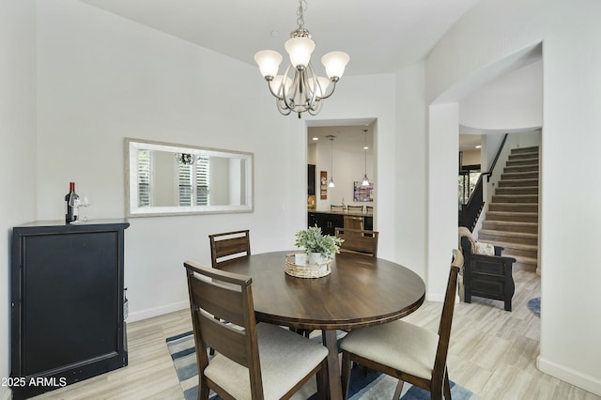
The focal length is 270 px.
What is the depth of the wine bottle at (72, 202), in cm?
193.8
